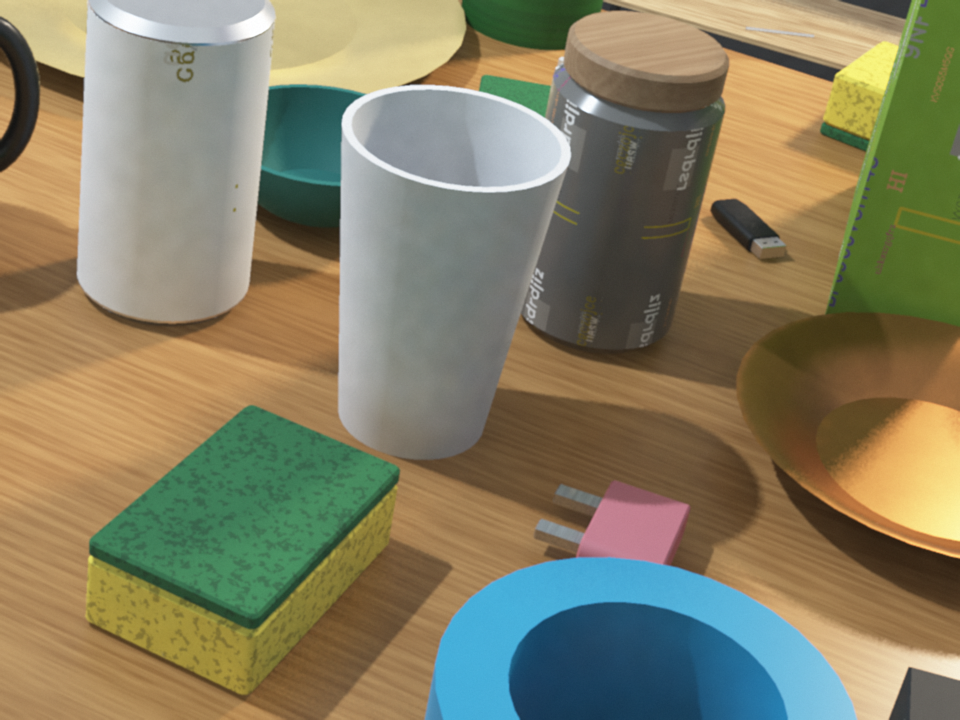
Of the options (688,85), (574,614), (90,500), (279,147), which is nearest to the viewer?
(574,614)

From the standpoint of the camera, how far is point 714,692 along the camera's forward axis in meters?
0.518

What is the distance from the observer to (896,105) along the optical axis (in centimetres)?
69.8

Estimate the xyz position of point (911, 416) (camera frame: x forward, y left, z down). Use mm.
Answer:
(703, -168, 22)

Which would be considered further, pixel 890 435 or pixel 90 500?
pixel 890 435

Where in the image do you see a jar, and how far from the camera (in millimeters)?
(626, 178), 665 millimeters

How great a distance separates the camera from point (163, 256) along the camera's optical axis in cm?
66.0

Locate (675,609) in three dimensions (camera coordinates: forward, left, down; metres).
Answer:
(0.513, -0.056, 0.071)

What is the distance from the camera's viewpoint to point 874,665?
580 mm

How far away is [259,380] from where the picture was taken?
661 millimetres

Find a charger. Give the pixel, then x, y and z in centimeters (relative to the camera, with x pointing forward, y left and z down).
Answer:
[619,524], at (59.6, -4.6, 5.4)

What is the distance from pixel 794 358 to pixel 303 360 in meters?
0.191

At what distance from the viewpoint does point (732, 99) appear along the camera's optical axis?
0.945 meters

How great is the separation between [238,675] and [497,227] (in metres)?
0.164

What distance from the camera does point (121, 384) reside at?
646mm

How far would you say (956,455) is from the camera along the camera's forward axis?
684mm

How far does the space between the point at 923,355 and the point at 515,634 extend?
0.296 m

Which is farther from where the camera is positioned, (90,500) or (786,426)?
(786,426)

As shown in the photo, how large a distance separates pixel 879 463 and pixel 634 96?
164mm
